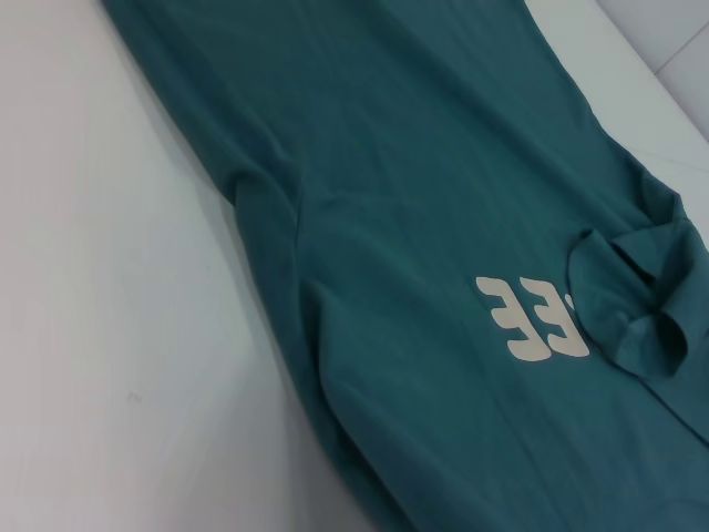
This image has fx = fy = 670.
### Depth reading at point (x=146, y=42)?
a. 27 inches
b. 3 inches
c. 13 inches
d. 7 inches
c.

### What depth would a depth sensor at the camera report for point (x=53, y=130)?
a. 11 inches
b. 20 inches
a.

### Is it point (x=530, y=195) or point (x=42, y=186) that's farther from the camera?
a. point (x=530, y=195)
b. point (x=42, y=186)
a.

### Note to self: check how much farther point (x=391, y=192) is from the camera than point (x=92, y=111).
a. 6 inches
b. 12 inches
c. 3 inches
c.

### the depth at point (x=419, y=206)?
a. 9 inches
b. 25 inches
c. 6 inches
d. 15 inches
d.

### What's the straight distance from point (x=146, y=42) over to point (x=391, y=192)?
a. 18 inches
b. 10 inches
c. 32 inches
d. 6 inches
d.

